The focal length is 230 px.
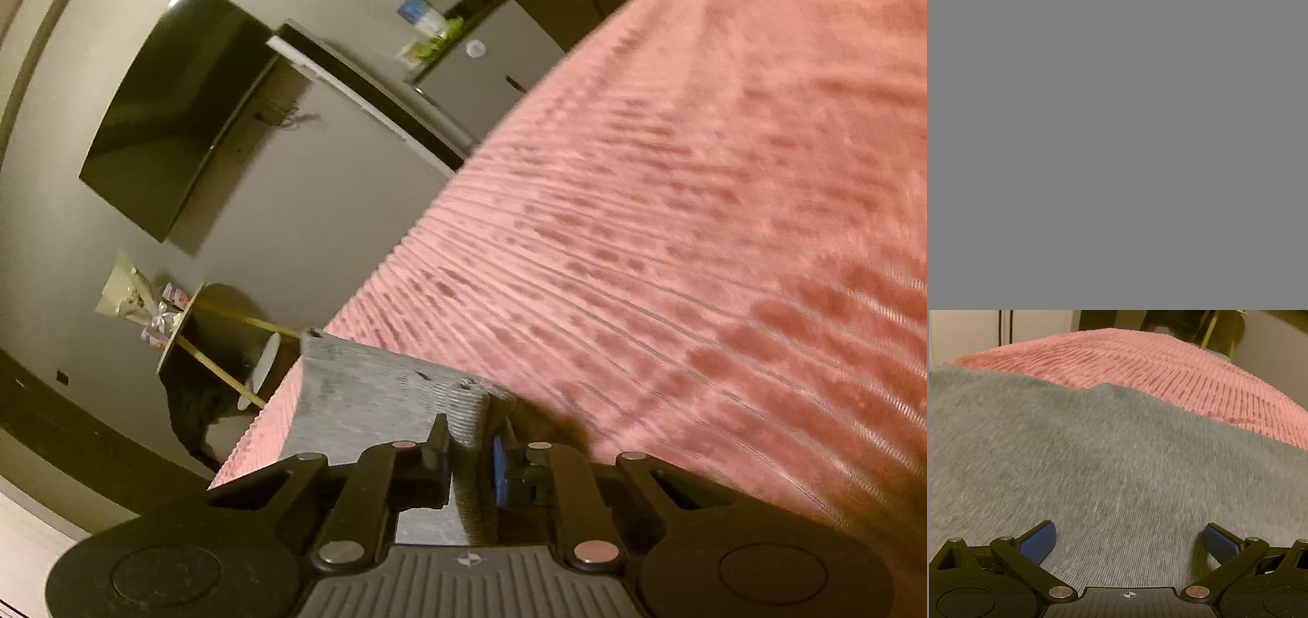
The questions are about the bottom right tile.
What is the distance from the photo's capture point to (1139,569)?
0.420 feet

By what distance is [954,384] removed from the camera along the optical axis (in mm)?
237

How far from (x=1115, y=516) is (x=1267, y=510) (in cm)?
13.9

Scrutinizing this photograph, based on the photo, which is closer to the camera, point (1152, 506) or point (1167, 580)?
point (1167, 580)

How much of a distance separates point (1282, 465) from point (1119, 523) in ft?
0.667

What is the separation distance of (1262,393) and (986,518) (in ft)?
1.716

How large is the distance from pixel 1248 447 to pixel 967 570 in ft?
0.860

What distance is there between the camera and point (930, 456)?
0.514ft

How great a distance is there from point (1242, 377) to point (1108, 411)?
1.326ft

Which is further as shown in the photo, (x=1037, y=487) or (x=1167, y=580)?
(x=1037, y=487)

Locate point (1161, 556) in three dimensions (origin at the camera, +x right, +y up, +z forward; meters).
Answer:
(0.027, -0.058, 0.135)

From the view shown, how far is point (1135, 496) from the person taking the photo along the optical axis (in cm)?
16.4

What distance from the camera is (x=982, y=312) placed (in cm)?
79.2

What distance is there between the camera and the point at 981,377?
244mm

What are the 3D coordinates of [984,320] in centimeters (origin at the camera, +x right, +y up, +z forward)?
(-66.7, 70.7, 82.8)

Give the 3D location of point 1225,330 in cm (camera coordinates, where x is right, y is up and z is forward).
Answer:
(86.5, 110.6, 151.9)

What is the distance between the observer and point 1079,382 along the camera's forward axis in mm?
298

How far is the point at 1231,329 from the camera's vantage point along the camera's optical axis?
4.858ft

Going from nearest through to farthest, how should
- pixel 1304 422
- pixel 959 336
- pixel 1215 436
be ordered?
pixel 1215 436 < pixel 1304 422 < pixel 959 336

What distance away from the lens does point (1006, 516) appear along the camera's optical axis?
13.7cm

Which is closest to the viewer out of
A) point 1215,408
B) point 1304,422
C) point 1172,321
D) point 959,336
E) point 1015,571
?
point 1015,571

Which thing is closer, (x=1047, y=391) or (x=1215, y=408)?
(x=1047, y=391)

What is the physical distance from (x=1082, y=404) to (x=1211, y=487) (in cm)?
14.7
